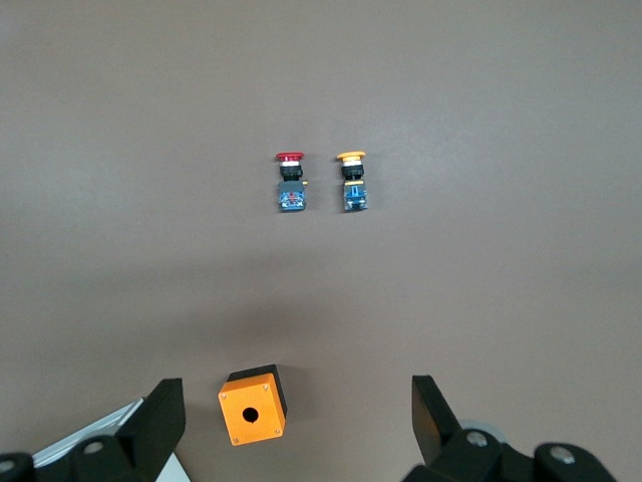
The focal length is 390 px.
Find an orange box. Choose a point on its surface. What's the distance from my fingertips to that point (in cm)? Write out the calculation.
Where the fingertips would meet: at (297, 384), depth ~ 16.4 cm
Orange box: at (251, 397), depth ~ 51.5 cm
Ahead = object depth - fingertip depth = 51.5 - 16.4 = 35.1 cm
Right of the fingertips ~ -8.5 cm
Down from the fingertips ~ 14.6 cm
Distance = sqrt(ahead**2 + right**2 + down**2) = sqrt(35.1**2 + (-8.5)**2 + 14.6**2) = 39.0 cm
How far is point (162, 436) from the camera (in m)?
0.13
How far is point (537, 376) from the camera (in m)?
0.57
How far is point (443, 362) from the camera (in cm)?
56.9
